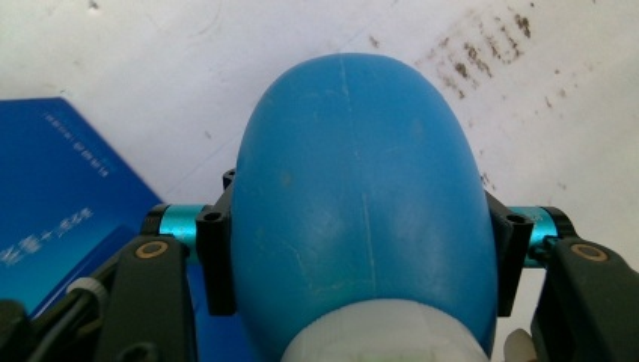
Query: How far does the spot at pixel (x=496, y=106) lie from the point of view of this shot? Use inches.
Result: approximately 8.7in
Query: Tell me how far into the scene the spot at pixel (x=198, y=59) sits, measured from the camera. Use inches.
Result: approximately 8.2in
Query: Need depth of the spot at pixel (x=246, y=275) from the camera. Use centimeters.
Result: approximately 7.3cm
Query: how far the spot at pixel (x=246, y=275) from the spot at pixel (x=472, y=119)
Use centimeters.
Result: approximately 20.3cm
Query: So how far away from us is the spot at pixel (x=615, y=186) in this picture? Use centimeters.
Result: approximately 24.0cm
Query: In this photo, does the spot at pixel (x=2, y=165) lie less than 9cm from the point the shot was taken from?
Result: no
